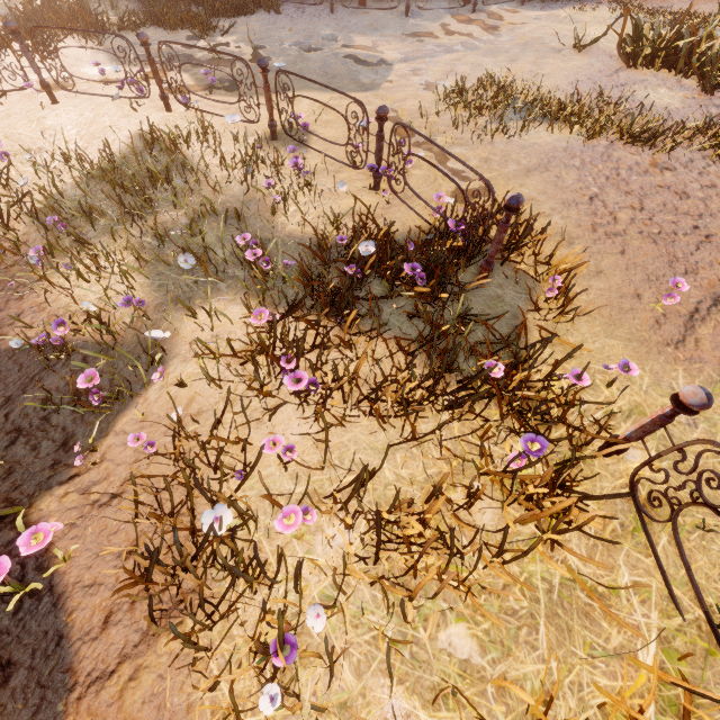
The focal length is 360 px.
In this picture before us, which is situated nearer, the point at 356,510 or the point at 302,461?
the point at 356,510

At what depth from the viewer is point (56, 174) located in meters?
4.96

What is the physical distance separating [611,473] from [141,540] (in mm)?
3335

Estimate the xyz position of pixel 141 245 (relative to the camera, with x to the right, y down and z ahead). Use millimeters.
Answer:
(-2657, -1386, 4371)

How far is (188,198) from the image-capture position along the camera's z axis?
474 centimetres

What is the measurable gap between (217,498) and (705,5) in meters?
19.9

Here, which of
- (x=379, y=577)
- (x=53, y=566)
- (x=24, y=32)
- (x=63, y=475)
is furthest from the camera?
(x=24, y=32)

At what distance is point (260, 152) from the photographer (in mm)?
5262

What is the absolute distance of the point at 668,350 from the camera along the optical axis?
337 cm

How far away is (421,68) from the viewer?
7.46 meters

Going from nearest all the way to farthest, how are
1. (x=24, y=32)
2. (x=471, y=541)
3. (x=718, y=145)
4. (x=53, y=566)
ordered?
(x=471, y=541) → (x=53, y=566) → (x=718, y=145) → (x=24, y=32)

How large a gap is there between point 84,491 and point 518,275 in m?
4.39

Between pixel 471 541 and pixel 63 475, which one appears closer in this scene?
pixel 471 541

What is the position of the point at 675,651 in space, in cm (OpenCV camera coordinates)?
(174, 161, 199)

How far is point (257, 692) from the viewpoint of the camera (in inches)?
68.0

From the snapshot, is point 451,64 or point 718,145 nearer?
point 718,145

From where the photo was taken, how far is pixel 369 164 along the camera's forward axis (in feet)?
14.7

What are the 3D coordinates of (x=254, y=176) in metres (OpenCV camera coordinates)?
(-1.41, -2.47, 4.83)

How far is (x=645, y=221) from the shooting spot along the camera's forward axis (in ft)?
15.0

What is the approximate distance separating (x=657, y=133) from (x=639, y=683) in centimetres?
710

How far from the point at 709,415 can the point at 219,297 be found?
453cm

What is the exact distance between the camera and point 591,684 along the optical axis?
1.82 m

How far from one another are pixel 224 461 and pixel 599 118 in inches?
303
